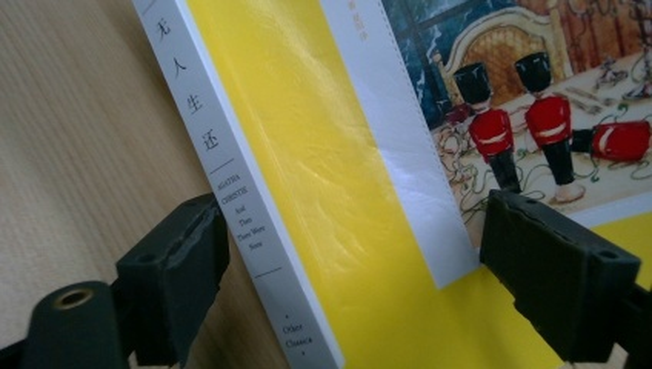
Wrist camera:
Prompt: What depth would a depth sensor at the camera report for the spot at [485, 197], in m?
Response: About 0.123 metres

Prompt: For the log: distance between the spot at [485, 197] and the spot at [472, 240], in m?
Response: About 0.020 metres

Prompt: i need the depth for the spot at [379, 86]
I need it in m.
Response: About 0.119 metres

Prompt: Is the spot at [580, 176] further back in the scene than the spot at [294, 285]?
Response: Yep

